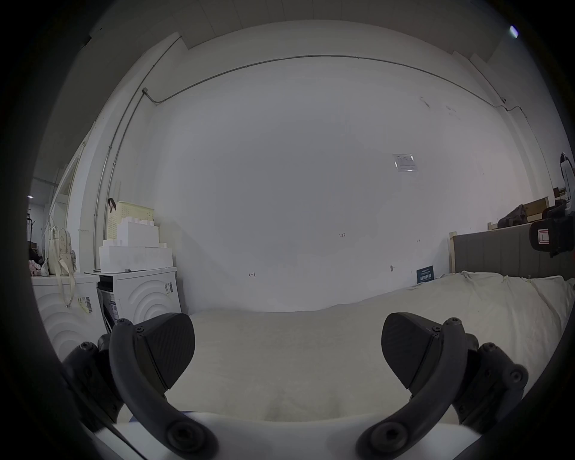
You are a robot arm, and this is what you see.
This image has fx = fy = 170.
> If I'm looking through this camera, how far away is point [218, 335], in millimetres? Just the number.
682
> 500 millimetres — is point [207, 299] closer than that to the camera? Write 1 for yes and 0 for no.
0
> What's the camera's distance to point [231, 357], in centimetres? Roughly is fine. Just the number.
50
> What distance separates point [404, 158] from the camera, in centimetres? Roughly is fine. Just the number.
111
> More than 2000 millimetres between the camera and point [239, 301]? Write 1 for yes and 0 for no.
0
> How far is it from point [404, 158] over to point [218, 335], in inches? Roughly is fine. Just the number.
69
